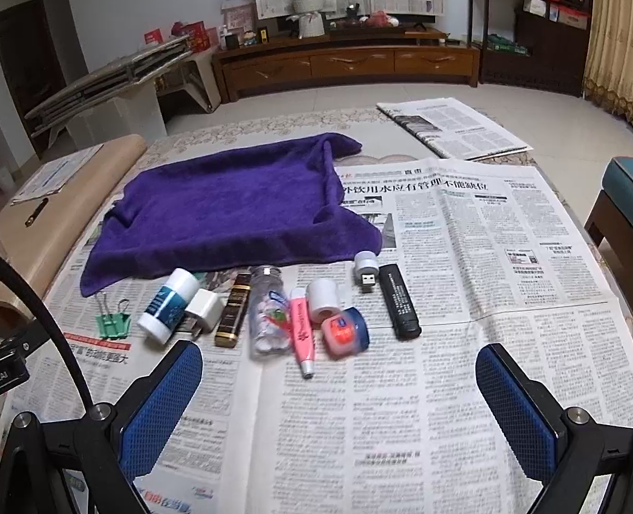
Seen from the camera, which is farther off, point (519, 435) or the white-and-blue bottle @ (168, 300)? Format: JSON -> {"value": "white-and-blue bottle @ (168, 300)"}
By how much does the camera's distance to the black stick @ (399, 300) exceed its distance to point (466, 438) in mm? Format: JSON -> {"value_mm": 85}
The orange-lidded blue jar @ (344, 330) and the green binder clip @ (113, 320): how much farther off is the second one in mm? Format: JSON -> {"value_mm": 42}
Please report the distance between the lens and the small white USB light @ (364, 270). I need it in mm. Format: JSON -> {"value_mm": 304}
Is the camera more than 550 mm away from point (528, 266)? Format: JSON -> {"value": false}
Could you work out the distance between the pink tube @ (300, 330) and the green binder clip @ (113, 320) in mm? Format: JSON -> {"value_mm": 214}
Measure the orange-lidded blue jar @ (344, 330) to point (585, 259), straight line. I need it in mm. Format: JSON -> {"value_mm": 300}
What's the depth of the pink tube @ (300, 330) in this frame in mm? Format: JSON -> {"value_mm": 275}
